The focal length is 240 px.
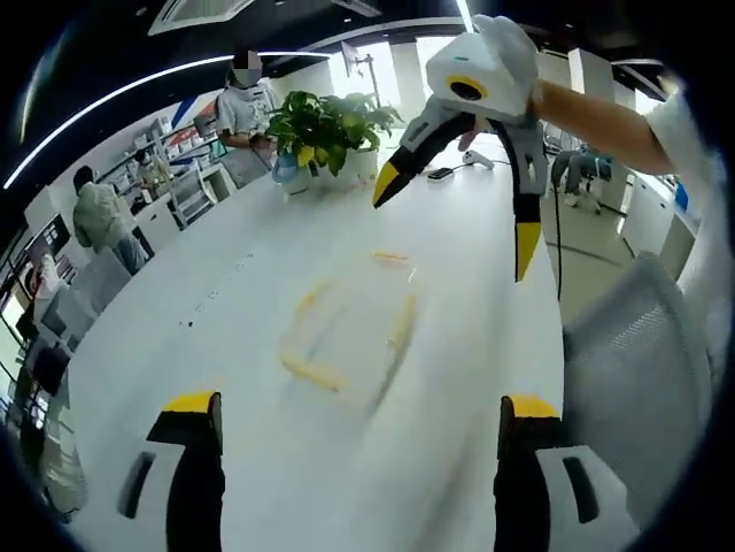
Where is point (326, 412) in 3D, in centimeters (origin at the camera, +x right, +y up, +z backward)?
(-4.1, -14.0, -23.9)

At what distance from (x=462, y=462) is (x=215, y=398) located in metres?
0.220

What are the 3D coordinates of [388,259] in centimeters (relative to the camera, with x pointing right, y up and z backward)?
(4.2, 4.3, -41.7)

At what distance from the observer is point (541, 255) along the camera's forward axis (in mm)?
360

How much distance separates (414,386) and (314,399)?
11.4cm

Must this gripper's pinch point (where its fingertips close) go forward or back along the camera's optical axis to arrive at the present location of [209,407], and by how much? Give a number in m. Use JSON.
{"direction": "back", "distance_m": 0.045}

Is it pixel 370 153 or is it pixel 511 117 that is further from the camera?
pixel 370 153

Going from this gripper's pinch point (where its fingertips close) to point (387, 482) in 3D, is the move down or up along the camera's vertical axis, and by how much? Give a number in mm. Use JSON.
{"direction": "down", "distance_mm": 137}

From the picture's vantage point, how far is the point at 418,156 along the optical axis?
200 millimetres

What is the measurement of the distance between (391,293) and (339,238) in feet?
0.637

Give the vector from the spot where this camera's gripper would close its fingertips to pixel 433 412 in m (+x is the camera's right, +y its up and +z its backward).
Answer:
(0.075, -0.082, -0.096)

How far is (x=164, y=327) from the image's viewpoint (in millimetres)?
382

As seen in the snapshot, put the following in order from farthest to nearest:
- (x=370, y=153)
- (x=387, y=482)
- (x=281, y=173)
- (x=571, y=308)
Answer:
(x=571, y=308) → (x=281, y=173) → (x=370, y=153) → (x=387, y=482)

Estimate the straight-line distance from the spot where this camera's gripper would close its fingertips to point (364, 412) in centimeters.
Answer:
13.9

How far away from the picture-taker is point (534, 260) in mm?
356

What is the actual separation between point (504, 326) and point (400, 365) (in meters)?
0.149

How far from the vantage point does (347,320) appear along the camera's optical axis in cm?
33.3

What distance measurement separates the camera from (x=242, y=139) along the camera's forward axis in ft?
3.411

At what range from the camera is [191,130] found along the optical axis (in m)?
2.964

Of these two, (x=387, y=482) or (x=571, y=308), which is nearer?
(x=387, y=482)

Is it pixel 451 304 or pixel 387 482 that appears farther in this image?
pixel 451 304

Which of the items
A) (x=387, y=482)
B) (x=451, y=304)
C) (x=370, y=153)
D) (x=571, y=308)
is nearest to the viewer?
(x=387, y=482)

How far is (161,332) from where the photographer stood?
0.371m

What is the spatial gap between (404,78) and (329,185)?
366.5cm

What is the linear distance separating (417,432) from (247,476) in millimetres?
195

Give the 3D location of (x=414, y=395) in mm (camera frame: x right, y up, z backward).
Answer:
(54, -119, -240)

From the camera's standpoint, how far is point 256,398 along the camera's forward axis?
259mm
